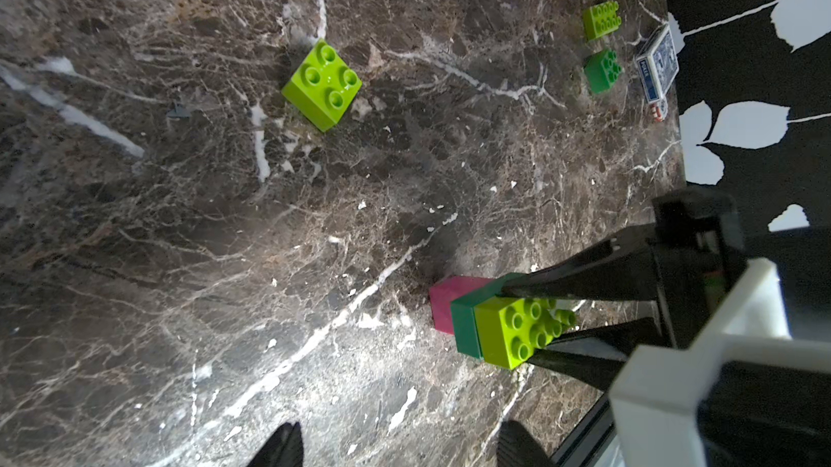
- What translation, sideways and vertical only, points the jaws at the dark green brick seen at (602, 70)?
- right by 0.232 metres, up by 0.074 metres
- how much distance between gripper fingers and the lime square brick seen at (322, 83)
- 0.166 metres
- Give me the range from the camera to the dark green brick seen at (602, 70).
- 0.382 metres
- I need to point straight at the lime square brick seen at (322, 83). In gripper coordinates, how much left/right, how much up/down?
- left by 0.039 metres, up by 0.075 metres
